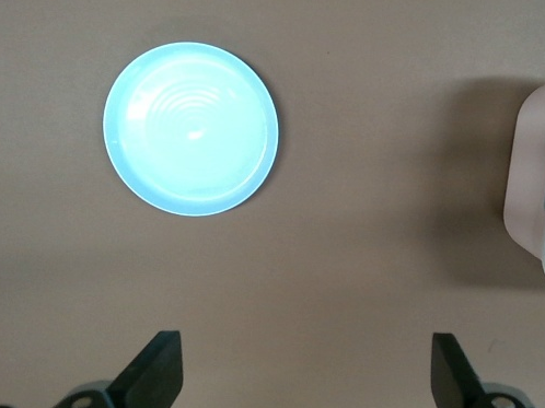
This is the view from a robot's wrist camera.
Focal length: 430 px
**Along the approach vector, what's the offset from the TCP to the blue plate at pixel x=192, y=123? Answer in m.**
Looks like 0.313 metres.

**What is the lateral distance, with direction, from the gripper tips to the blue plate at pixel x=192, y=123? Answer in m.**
Maybe 0.145 metres to the left.

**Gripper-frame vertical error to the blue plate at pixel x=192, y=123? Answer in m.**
Move the gripper 0.116 metres up.

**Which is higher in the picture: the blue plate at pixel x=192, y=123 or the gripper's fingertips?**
In the picture, the blue plate at pixel x=192, y=123 appears higher than the gripper's fingertips.

